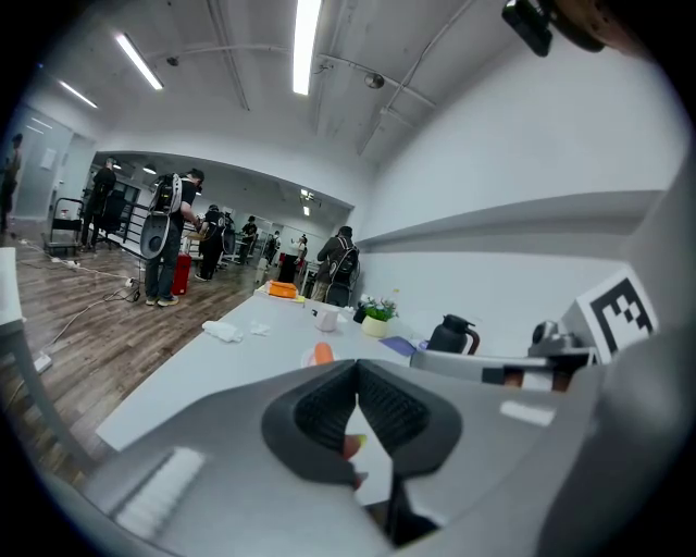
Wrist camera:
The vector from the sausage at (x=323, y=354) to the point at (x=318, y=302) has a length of 23.6 in.
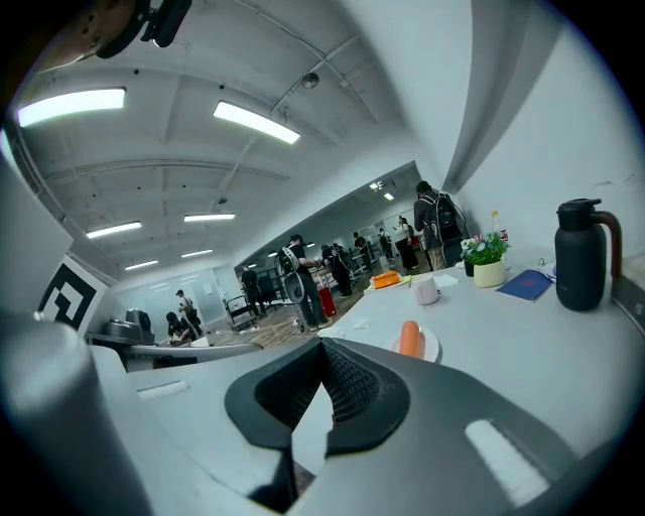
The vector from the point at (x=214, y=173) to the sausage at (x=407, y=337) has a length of 154.3 in.
